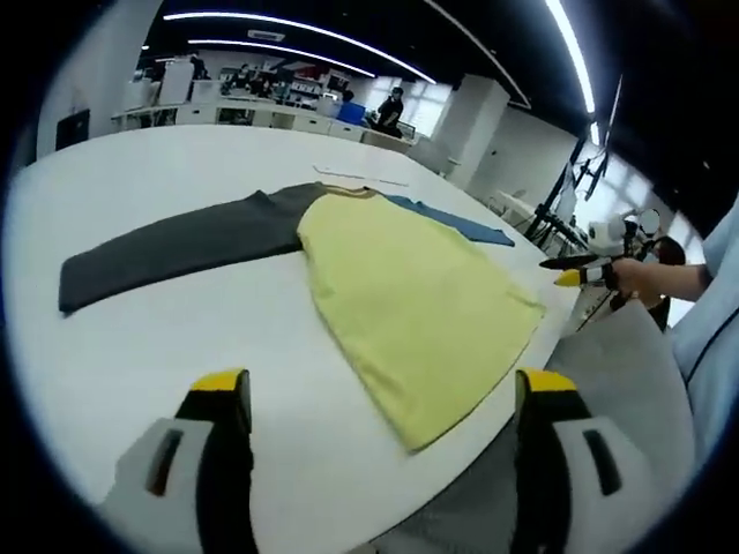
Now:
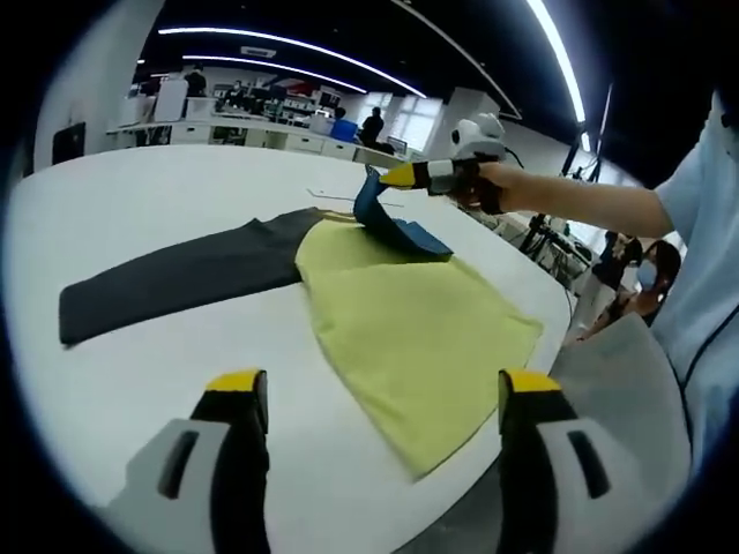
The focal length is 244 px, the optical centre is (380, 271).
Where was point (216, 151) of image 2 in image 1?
[221, 131]
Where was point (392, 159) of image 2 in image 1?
[399, 143]
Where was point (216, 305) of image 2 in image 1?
[216, 271]
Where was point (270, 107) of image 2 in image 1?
[278, 90]
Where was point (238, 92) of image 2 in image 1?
[245, 76]
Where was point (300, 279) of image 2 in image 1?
[301, 248]
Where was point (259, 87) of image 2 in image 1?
[266, 70]
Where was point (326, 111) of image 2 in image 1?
[334, 94]
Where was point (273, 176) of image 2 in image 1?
[278, 153]
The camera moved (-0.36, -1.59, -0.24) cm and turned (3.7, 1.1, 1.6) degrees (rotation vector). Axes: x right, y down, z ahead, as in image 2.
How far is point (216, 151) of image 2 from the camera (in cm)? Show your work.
In image 1: (221, 131)
Lens distortion: too large to triangulate
Estimated depth ≈ 67.9 cm
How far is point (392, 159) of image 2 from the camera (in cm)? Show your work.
In image 1: (399, 143)
Lens distortion: too large to triangulate
Estimated depth ≈ 290.9 cm
